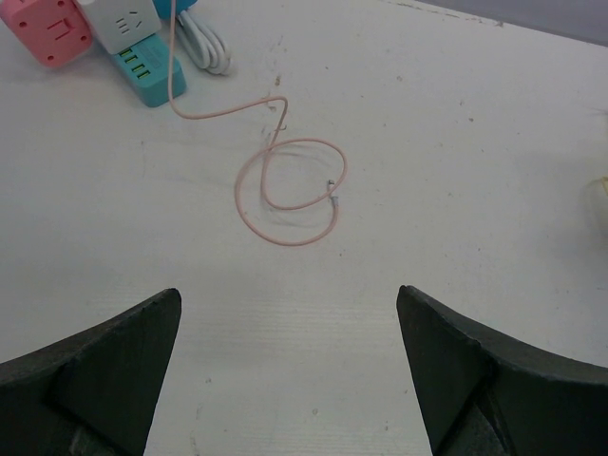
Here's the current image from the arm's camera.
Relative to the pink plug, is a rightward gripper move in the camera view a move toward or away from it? away from
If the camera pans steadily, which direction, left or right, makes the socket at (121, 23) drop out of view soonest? right
